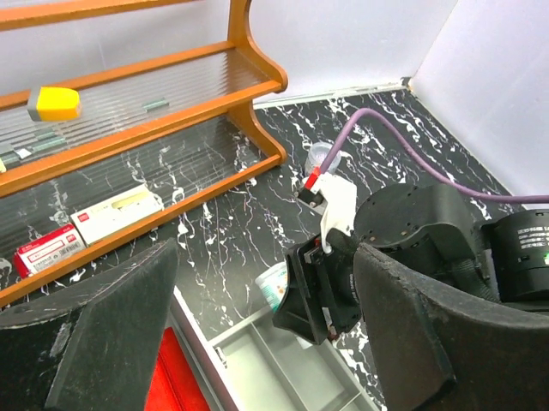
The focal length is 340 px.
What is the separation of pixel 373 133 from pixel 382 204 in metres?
0.56

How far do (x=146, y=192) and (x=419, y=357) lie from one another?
0.48 metres

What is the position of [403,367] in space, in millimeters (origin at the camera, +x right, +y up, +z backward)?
(38, -45, -95)

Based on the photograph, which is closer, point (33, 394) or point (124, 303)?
point (33, 394)

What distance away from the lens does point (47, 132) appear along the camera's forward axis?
392 millimetres

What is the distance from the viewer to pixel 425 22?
79.5 centimetres

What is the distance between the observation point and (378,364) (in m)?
0.12

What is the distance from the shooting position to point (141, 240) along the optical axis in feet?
1.65

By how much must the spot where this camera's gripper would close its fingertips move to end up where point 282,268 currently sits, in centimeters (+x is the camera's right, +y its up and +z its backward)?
(1.9, -5.4, -25.5)

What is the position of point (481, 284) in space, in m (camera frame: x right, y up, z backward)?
(0.143, -0.052, -0.223)

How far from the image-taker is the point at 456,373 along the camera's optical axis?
68 millimetres

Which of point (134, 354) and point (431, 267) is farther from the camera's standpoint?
point (431, 267)

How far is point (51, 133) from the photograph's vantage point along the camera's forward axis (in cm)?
39.3

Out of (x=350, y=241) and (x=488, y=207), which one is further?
(x=488, y=207)

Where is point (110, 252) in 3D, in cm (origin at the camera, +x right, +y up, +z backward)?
(-22.8, -6.4, -48.2)

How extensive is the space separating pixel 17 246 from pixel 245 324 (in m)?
0.34

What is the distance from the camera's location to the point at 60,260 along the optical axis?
0.44 meters

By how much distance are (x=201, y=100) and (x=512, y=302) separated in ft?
1.41

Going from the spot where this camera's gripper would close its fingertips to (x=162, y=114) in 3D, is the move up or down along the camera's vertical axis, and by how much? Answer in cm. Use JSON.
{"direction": "up", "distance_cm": 14.4}

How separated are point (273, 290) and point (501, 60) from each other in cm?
73.5

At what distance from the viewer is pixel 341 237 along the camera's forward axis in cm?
30.8

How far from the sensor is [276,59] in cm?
70.6

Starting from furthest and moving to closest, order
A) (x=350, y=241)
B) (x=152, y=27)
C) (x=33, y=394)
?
(x=152, y=27) → (x=350, y=241) → (x=33, y=394)

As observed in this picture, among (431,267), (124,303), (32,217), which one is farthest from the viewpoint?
(32,217)

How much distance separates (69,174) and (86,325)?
556 mm

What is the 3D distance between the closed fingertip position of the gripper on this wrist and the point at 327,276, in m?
0.17

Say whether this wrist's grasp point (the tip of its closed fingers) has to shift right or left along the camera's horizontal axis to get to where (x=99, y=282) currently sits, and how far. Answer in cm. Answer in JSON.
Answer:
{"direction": "left", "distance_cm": 4.7}
